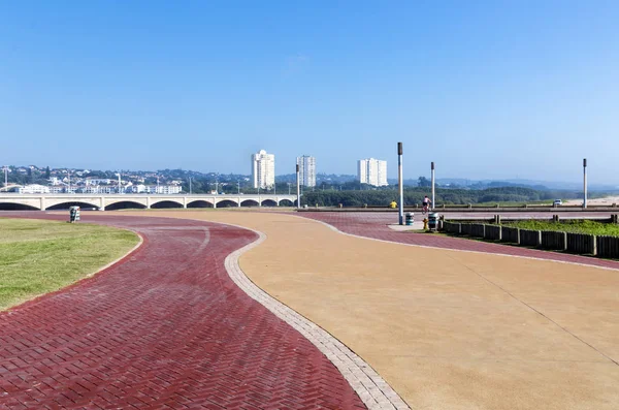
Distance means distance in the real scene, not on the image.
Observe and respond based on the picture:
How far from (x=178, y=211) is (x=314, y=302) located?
46763 mm

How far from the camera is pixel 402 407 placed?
18.4 ft

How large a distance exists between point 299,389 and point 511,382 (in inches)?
101

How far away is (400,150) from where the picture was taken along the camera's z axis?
3197 centimetres

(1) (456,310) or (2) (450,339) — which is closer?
(2) (450,339)

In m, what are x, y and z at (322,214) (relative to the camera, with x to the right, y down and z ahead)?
(1.16, 0.83, 46.78)

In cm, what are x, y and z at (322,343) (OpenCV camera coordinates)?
(20, 211, 797)

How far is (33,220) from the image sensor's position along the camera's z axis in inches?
1593

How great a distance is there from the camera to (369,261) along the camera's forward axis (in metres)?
16.8

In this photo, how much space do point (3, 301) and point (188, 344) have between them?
5.09 meters

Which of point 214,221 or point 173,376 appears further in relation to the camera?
point 214,221

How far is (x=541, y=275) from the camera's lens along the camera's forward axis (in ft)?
46.4

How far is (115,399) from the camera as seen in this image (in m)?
5.80

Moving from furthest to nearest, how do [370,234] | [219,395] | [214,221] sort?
[214,221], [370,234], [219,395]

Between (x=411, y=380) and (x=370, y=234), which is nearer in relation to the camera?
(x=411, y=380)

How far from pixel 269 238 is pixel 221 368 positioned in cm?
1825

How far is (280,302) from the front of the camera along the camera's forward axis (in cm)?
1096

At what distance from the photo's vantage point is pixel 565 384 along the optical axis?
20.4 ft

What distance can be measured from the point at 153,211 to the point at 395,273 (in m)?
47.6

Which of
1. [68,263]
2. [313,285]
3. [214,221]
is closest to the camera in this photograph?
[313,285]

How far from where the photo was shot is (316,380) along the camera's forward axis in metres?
6.43

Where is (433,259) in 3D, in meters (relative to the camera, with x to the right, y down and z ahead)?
(4.10, 1.80, 17.17)

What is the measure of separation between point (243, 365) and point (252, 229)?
75.4ft
